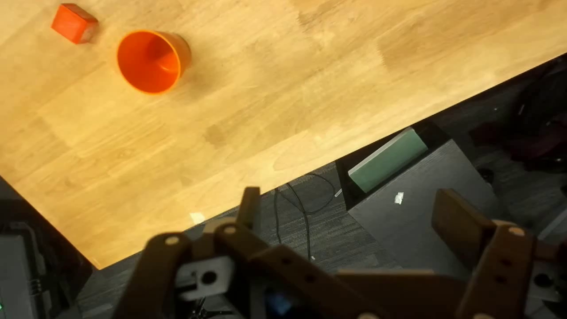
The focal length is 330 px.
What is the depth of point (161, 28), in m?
0.456
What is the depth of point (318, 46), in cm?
46.0
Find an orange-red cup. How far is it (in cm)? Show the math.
Location: (154, 52)
Edges: (148, 93), (157, 31)
Apparent size = √((157 − 148)² + (93 − 31)²) = 63 px
Physical size ≈ 8.7 cm
Depth = focal length × physical size / apparent size = 330 × 8.7 / 63 = 45.6 cm
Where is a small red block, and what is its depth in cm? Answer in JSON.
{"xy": [75, 23], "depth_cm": 42.7}
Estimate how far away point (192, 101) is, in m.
0.501
